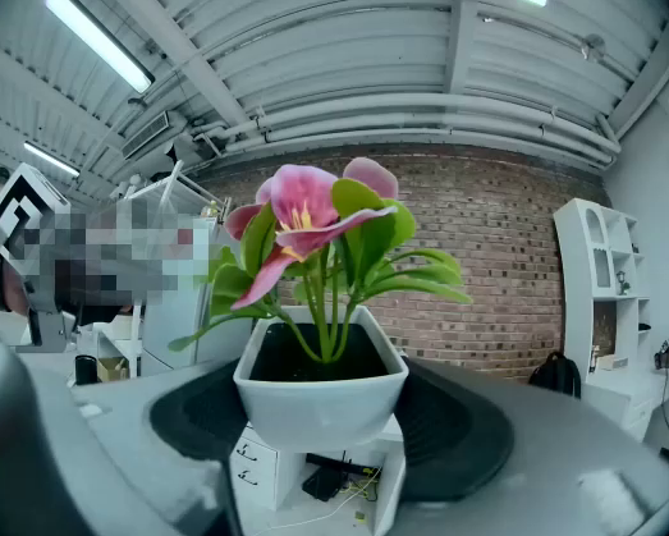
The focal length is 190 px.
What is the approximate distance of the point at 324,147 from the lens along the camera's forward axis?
63.95 inches

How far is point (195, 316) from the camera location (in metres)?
0.834

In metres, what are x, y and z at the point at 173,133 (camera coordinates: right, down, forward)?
(-1.653, -1.395, 1.363)

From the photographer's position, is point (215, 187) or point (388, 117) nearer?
point (388, 117)

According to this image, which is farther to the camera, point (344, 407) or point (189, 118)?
point (189, 118)

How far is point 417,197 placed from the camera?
134.6 cm

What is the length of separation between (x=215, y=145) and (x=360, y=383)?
234.6 centimetres

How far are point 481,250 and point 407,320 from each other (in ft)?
2.363

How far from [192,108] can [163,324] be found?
6.990 feet

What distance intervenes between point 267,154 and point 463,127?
1.836m

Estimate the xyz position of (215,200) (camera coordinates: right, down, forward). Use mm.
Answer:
(-1112, -637, 1566)

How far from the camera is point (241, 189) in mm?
1717

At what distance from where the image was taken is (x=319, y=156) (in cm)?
161.0

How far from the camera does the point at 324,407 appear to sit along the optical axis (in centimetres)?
6.3

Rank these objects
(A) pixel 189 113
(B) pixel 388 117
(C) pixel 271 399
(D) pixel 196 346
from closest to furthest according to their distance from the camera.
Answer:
(C) pixel 271 399
(D) pixel 196 346
(B) pixel 388 117
(A) pixel 189 113

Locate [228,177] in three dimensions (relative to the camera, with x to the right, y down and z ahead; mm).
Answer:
(-1151, -993, 1809)

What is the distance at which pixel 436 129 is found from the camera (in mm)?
1260

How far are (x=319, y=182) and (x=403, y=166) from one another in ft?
5.428

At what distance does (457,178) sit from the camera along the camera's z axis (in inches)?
51.74

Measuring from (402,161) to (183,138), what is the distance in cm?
211.3

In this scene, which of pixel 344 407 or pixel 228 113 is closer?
pixel 344 407

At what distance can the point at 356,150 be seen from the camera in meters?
1.549

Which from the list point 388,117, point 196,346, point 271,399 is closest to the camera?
point 271,399
